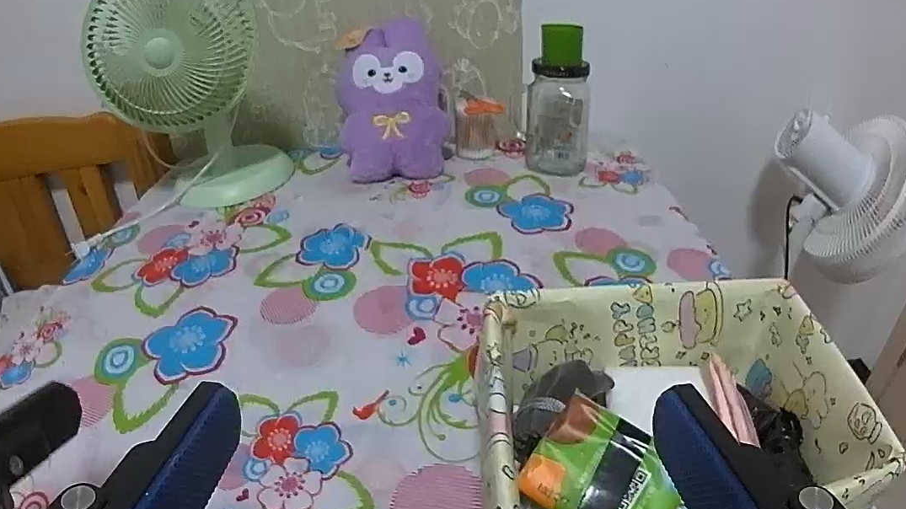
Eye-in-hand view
How is the purple plush toy positioned relative to the camera? Give its x, y, z in metres, where the axes are x forward, y left, z up.

[0.619, 0.060, 0.140]

